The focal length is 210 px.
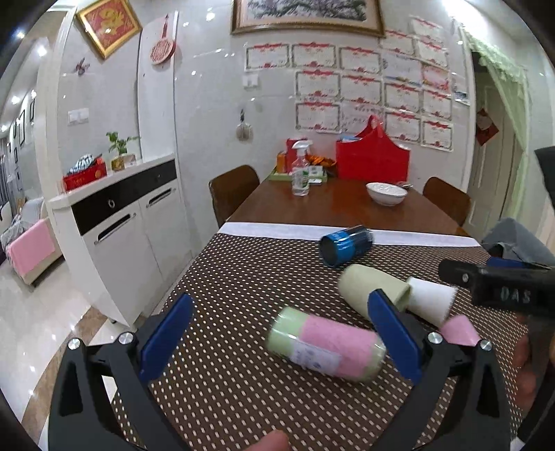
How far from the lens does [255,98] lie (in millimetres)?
1132

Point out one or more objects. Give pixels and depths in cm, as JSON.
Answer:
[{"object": "pink-and-green cup", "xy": [326, 349], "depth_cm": 20.8}]

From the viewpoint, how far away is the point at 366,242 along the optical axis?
43.4 cm

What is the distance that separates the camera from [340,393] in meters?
0.201

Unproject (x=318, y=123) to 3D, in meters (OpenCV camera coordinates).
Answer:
(0.241, -0.663, 1.160)

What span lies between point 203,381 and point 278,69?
144.5 cm

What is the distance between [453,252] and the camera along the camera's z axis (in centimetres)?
45.1

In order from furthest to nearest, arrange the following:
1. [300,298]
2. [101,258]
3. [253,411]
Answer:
[101,258] → [300,298] → [253,411]

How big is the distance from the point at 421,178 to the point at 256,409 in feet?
5.044

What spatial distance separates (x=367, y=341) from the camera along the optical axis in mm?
204

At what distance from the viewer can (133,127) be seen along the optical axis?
3.935 ft

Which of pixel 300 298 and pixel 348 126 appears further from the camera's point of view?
pixel 348 126

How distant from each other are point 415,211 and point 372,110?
75.0 cm

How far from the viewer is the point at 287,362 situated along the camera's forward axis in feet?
0.822

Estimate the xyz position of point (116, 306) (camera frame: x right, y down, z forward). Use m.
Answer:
(-0.873, 0.396, 0.847)

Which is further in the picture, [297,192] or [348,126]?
[348,126]

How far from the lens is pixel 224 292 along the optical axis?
0.372 m

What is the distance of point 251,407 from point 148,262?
4.083ft
